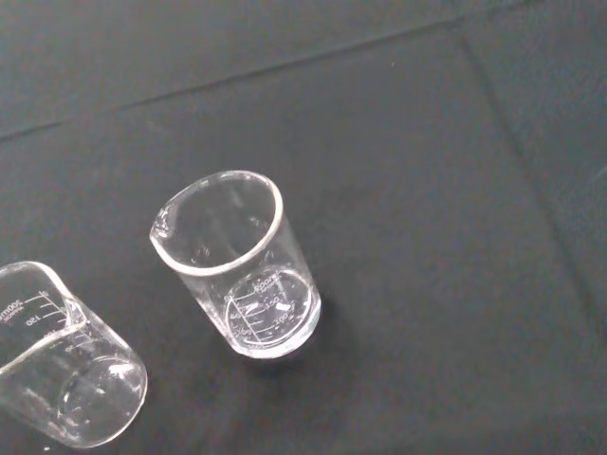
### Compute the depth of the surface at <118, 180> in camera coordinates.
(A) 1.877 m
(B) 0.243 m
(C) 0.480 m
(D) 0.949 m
(C) 0.480 m

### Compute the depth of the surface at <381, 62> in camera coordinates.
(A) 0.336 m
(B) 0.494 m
(B) 0.494 m

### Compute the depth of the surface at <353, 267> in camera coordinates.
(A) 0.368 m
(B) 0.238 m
(A) 0.368 m

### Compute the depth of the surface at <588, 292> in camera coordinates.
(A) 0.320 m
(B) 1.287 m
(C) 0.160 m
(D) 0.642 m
(A) 0.320 m

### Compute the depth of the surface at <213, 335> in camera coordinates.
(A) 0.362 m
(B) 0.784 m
(A) 0.362 m

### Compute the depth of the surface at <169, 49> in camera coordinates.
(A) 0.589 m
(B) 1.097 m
(A) 0.589 m

